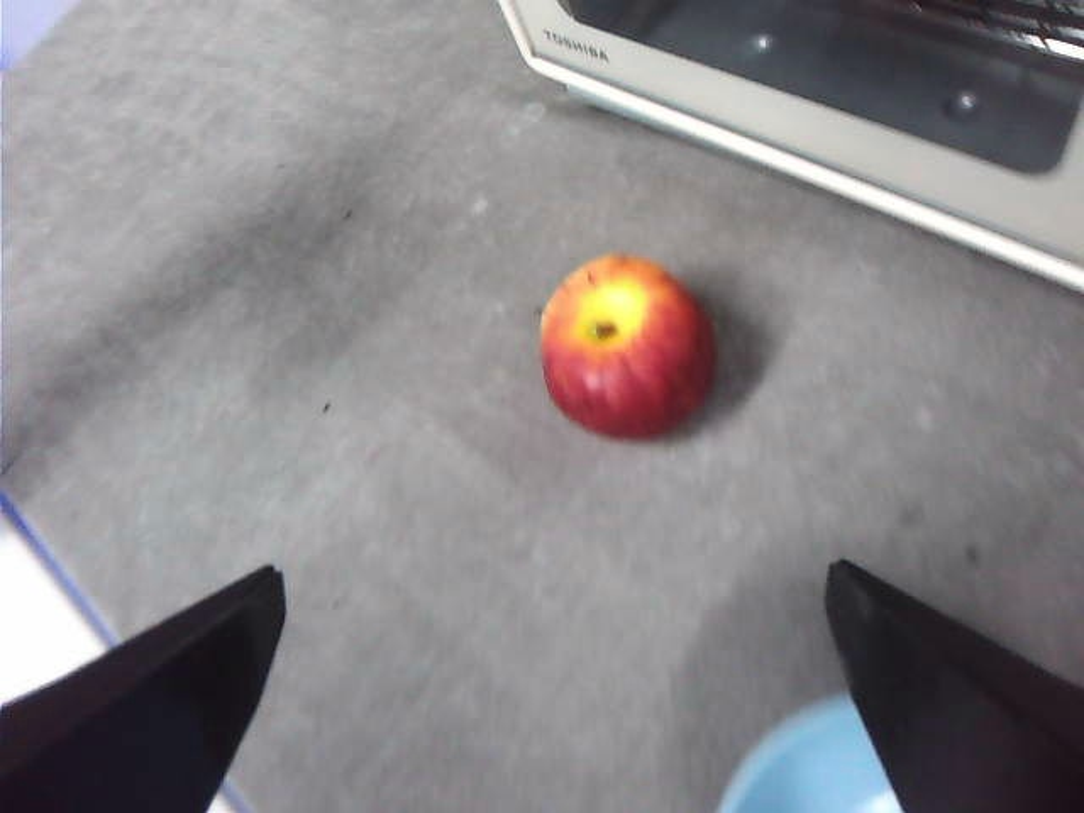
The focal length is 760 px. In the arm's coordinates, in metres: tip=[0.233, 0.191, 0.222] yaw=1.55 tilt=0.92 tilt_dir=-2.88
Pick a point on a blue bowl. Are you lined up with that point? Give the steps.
Blue bowl: pixel (815, 766)
Spot straight below the gripper: (736, 719)
Gap right in the picture ≈ 0.027 m
Gap up in the picture ≈ -0.017 m
Picture right, in the arm's axes = (cos(yaw), sin(yaw)) = (cos(1.55), sin(1.55)) = (0.021, 1.000)
Picture up, in the arm's axes = (-sin(yaw), cos(yaw)) = (-1.000, 0.021)
Move = gap right × picture right + gap up × picture up = 0.027 × (0.021, 1.000) + (-0.017) × (-1.000, 0.021) = (0.018, 0.027) m
Target = tip + move = (0.233, 0.191) + (0.018, 0.027) = (0.251, 0.218) m
Length of the move = √(0.018² + 0.027²) = 0.032 m
Lined up (within 0.02 m)? 0.032 ≥ 0.02, so no
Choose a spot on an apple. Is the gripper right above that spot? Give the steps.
Apple: pixel (627, 337)
Spot straight below the gripper: (736, 719)
Gap right in the picture ≈ -0.017 m
Gap up in the picture ≈ 0.129 m
Picture right, in the arm's axes = (cos(yaw), sin(yaw)) = (cos(1.55), sin(1.55)) = (0.021, 1.000)
Picture up, in the arm's axes = (-sin(yaw), cos(yaw)) = (-1.000, 0.021)
Move = gap right × picture right + gap up × picture up = -0.017 × (0.021, 1.000) + 0.129 × (-1.000, 0.021) = (-0.129, -0.014) m
Target = tip + move = (0.233, 0.191) + (-0.129, -0.014) = (0.104, 0.177) m
Length of the move = √((-0.129)² + (-0.014)²) = 0.130 m
Lined up (within 0.02 m)? 0.130 ≥ 0.02, so no
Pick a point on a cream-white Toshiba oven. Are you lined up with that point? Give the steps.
Cream-white Toshiba oven: pixel (932, 110)
Spot straight below the gripper: (736, 719)
Gap right in the picture ≈ 0.100 m
Gap up in the picture ≈ 0.184 m
Picture right, in the arm's axes = (cos(yaw), sin(yaw)) = (cos(1.55), sin(1.55)) = (0.021, 1.000)
Picture up, in the arm's axes = (-sin(yaw), cos(yaw)) = (-1.000, 0.021)
Move = gap right × picture right + gap up × picture up = 0.100 × (0.021, 1.000) + 0.184 × (-1.000, 0.021) = (-0.182, 0.104) m
Target = tip + move = (0.233, 0.191) + (-0.182, 0.104) = (0.051, 0.295) m
Length of the move = √((-0.182)² + 0.104²) = 0.210 m
Lined up (within 0.02 m)? 0.210 ≥ 0.02, so no
